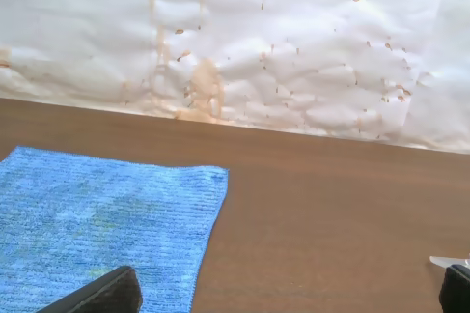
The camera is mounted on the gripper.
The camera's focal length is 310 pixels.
Compared with the jaws, the blue cloth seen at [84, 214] is off to the left.
Projected onto the approach axis, the distance from the fingertips to the blue cloth comes to 19.6 cm.
